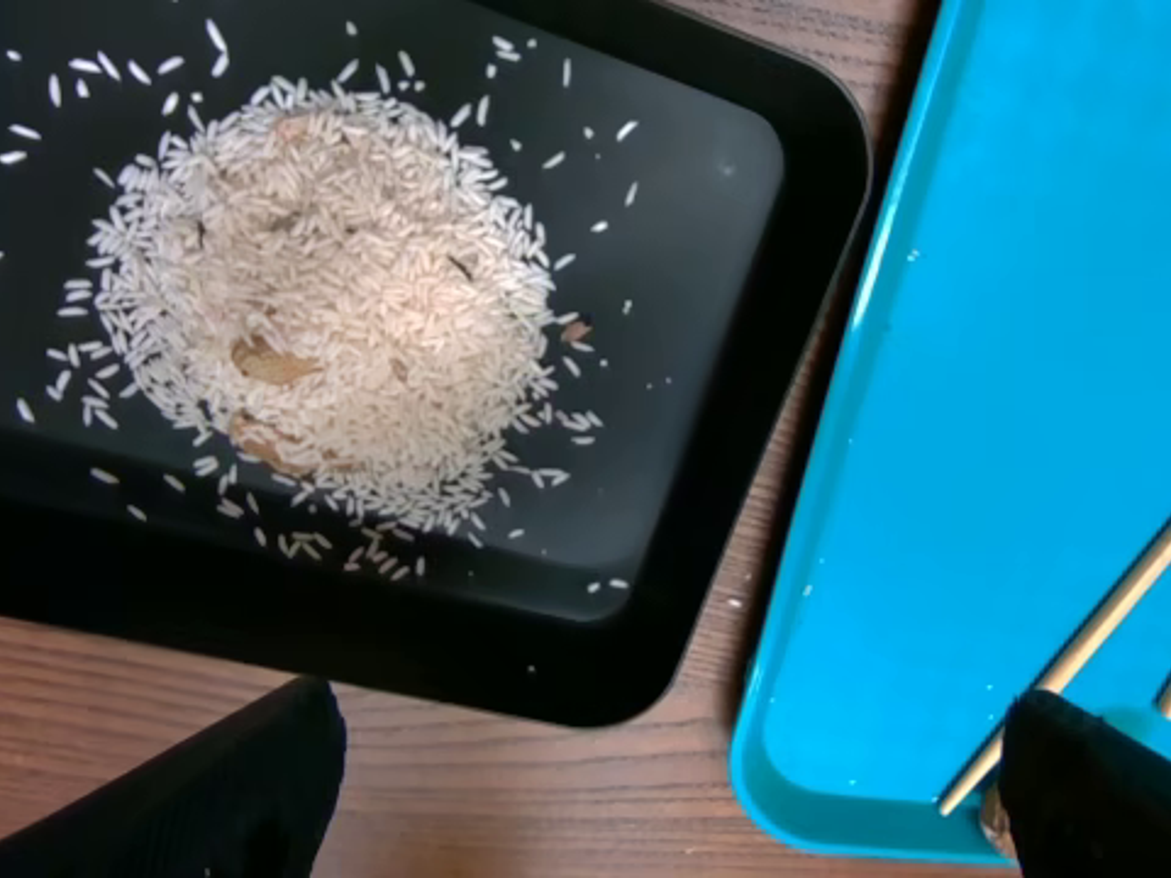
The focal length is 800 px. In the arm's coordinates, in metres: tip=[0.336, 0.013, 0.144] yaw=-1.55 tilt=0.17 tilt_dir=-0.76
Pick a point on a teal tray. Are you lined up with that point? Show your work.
Teal tray: pixel (1064, 291)
Going straight down, the gripper lands at: (613, 391)
Error right in the image ≈ 0.137 m
Error up in the image ≈ 0.028 m
Image right, in the arm's axes = (cos(yaw), sin(yaw)) = (cos(-1.55), sin(-1.55)) = (0.021, -1.000)
Image up, in the arm's axes = (-sin(yaw), cos(yaw)) = (1.000, 0.021)
Move = error right × image right + error up × image up = 0.137 × (0.021, -1.000) + 0.028 × (1.000, 0.021) = (0.031, -0.136) m
Goal = tip + move = (0.336, 0.013) + (0.031, -0.136) = (0.367, -0.123) m
Length of the move = √(0.031² + (-0.136)²) = 0.139 m
Lined up (within 0.02 m)? 0.139 ≥ 0.02, so no
